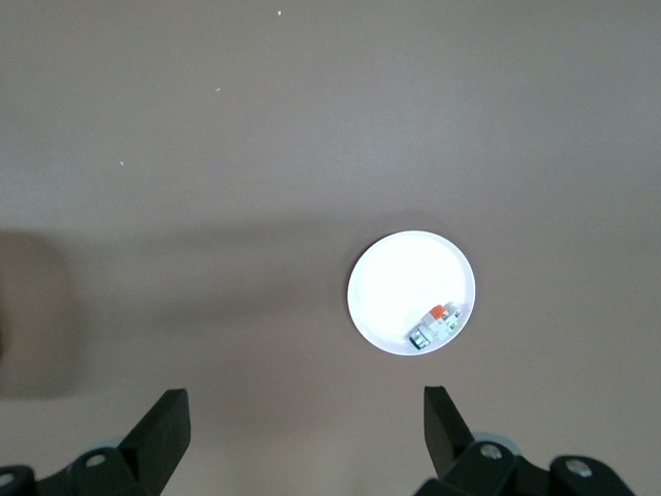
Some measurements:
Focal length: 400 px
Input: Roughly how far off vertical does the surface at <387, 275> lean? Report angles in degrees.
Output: 88
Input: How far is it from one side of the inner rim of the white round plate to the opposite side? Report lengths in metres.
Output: 0.17
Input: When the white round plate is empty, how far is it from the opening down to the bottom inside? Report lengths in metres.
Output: 0.01
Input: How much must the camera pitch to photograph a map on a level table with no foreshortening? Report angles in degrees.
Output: 9
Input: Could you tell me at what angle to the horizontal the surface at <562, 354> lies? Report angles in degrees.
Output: 0
